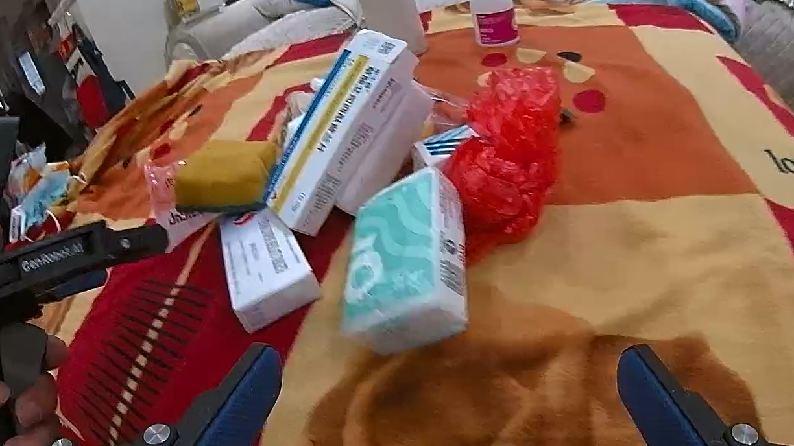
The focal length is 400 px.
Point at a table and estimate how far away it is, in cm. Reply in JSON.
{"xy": [666, 229], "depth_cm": 18.5}
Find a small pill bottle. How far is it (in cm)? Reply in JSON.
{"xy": [493, 0], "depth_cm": 38.4}
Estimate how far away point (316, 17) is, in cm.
130.6
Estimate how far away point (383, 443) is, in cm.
14.4
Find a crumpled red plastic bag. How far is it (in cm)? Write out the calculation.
Position in the image: (508, 157)
Edges: (450, 157), (558, 166)
Size in pixels = sqrt((558 - 450)^2 + (166 - 157)^2) = 108 px
Real size ≈ 5.6 cm
Distance from the camera = focal length * real size / size in pixels = 400 * 5.6 / 108 = 20.7 cm
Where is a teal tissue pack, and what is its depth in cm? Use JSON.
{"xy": [405, 261], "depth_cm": 16.2}
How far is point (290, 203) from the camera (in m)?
0.222
